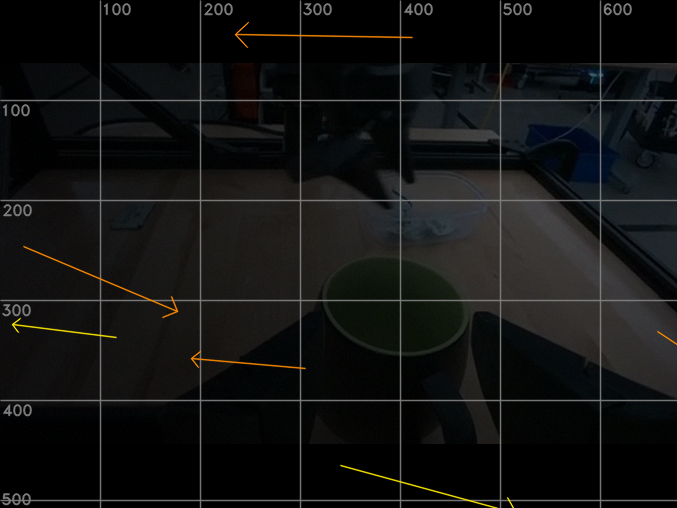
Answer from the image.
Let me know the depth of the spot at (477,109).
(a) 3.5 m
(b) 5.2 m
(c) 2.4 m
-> (a) 3.5 m
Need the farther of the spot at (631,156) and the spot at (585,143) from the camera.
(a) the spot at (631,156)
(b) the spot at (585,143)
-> (a) the spot at (631,156)
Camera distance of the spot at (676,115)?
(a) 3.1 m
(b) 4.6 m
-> (a) 3.1 m
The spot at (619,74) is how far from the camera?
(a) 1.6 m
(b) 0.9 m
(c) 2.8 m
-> (c) 2.8 m
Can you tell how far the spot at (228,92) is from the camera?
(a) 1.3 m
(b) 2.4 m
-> (b) 2.4 m
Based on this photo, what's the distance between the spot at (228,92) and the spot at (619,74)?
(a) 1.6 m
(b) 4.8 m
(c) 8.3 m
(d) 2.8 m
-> (d) 2.8 m
